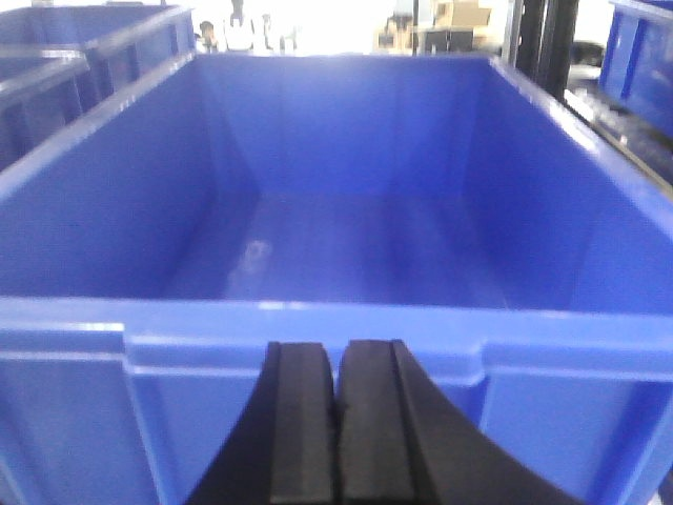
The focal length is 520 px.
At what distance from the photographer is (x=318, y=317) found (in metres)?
0.190

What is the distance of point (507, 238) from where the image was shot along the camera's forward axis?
0.473 meters

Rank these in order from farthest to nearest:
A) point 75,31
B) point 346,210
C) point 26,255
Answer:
point 75,31 → point 346,210 → point 26,255

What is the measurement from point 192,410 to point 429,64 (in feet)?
1.591

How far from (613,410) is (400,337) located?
9.1cm

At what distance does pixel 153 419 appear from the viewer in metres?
0.204

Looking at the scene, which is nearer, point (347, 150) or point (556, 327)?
point (556, 327)

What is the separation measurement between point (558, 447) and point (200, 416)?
143 mm

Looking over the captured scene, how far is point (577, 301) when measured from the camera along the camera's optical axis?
0.332 m

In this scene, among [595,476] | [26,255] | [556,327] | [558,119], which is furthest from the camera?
[558,119]

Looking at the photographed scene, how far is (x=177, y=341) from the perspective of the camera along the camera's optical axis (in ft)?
0.589

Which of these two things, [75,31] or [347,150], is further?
[75,31]

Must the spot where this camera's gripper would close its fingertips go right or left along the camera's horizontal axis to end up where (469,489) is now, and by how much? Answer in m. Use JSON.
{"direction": "right", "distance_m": 0.018}

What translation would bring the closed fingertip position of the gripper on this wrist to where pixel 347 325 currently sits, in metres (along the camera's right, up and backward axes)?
(0.004, -0.002, -0.066)

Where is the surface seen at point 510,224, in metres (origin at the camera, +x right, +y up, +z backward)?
(0.156, 0.010, -0.468)

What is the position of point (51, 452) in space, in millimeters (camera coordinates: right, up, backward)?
(-123, -94, -226)

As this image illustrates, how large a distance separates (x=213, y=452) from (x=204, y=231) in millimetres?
380

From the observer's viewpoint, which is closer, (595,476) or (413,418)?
(413,418)

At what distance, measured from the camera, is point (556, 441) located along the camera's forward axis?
0.208 metres

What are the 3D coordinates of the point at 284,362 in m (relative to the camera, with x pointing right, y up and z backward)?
(-0.011, -0.026, -0.108)

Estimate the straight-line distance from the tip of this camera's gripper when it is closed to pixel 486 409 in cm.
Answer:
9.6

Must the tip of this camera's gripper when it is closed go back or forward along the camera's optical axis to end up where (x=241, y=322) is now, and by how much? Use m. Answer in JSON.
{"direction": "forward", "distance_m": 0.066}

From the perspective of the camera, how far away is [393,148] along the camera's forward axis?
0.626m

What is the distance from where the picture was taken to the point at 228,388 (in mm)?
193

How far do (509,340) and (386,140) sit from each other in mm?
465

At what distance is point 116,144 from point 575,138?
33.1 cm

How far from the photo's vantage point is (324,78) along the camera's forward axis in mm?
589
